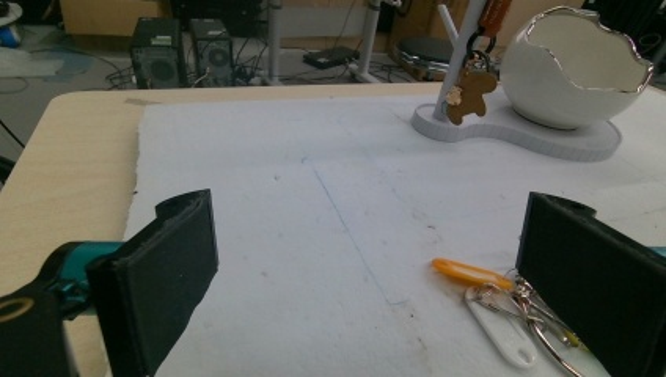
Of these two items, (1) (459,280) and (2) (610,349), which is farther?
(1) (459,280)

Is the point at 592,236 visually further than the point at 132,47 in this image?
No

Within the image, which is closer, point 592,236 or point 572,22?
point 592,236

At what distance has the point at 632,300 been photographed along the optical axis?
0.208ft

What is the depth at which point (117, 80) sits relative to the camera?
1752 millimetres

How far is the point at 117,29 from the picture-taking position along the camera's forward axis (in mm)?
1927

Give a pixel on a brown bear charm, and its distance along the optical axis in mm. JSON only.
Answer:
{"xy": [461, 98], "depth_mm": 324}

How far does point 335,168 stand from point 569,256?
8.56 inches

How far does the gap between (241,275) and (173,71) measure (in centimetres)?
134.1

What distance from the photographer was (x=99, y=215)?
239 mm

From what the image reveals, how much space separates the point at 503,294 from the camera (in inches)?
7.83

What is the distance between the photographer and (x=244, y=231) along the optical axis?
22.1cm

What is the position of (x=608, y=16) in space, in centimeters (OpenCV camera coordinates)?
(232.5, -145.2, 285.8)

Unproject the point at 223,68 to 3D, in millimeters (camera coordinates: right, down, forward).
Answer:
(-486, -534, 1512)

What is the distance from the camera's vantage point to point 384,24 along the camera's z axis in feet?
8.194

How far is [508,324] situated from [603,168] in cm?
25.8

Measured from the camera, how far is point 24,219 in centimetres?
23.1

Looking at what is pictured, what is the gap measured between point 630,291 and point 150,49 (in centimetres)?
147.2
